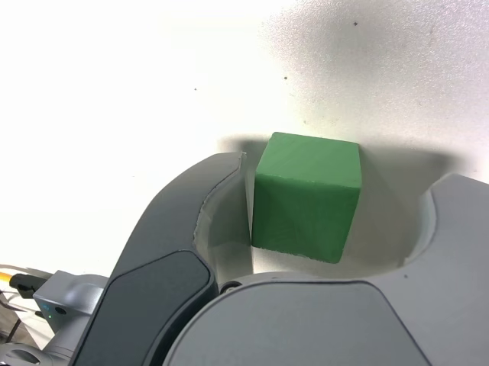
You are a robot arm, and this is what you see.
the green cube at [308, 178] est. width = 3.8 cm.
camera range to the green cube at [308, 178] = 10.9 cm.
